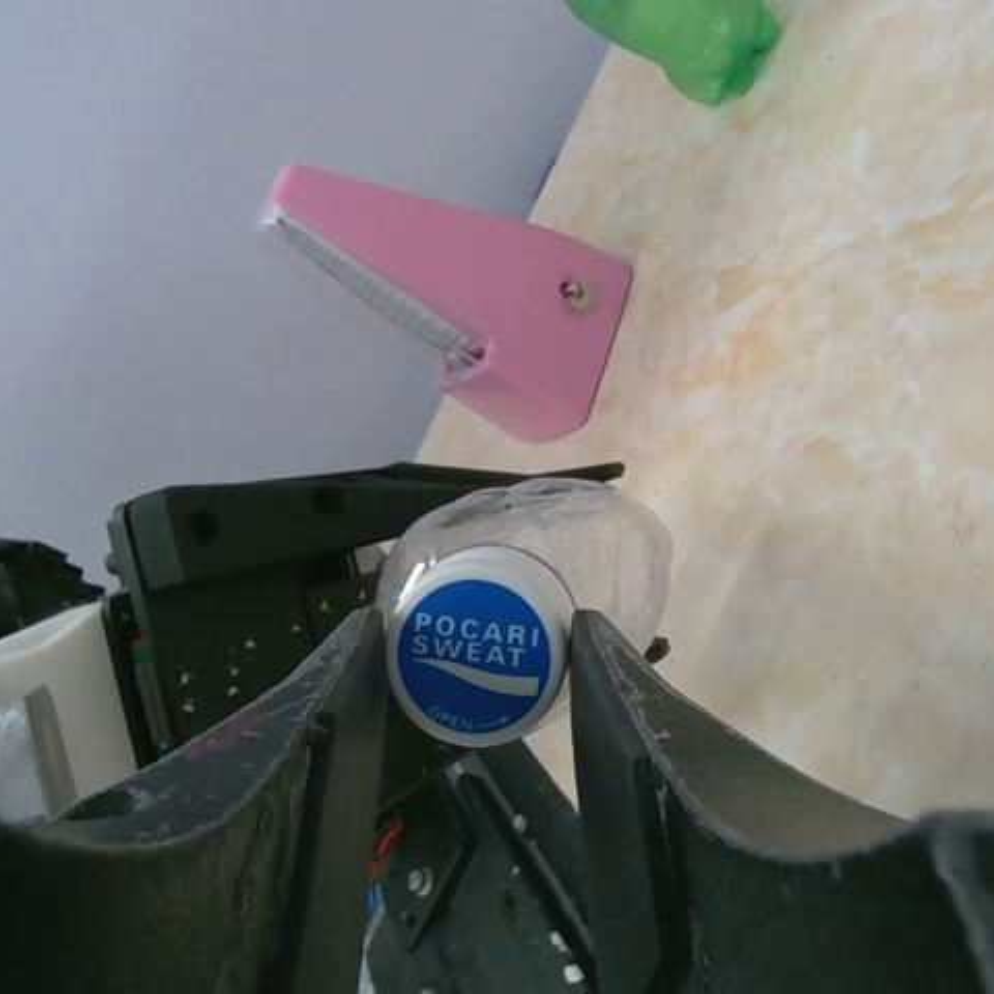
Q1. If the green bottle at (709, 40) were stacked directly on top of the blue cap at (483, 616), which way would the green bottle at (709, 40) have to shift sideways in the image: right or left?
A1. left

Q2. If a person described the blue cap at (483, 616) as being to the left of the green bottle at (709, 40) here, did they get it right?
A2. yes

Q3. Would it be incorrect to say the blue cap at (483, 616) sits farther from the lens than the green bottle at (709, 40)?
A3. yes

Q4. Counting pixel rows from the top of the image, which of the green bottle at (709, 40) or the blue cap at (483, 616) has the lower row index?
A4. the green bottle

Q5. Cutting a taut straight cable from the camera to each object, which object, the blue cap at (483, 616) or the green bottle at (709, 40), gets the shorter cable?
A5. the blue cap

